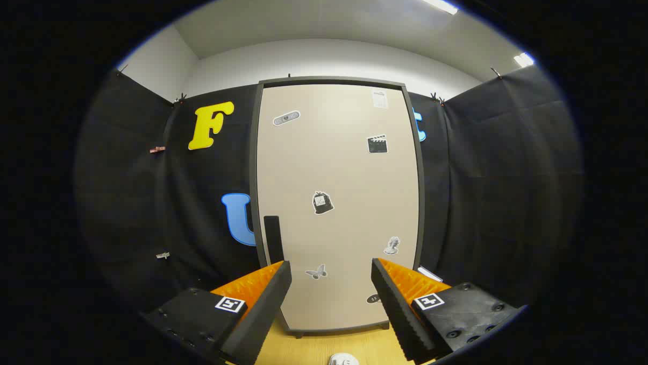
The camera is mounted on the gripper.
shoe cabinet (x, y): column 337, row 202
